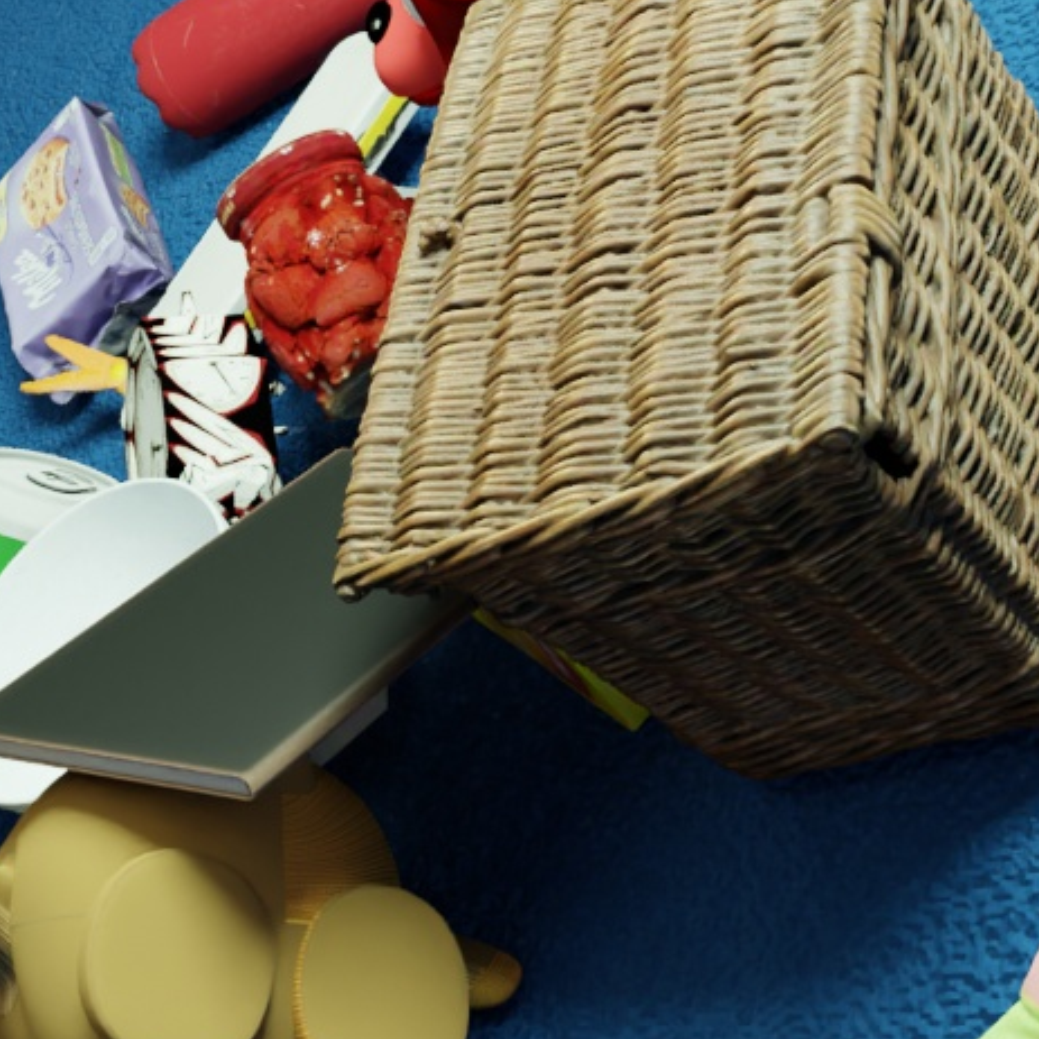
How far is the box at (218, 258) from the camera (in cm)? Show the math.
Endpoints: (366, 33), (169, 317)
True span ≈ 16.7 cm
Apparent span = √((366 - 169)² + (317 - 33)²) = 346 px
Focal length ≈ 2060 px
Depth = focal length · true span / apparent span = 2060 · 16.7 / 346 = 99.4 cm
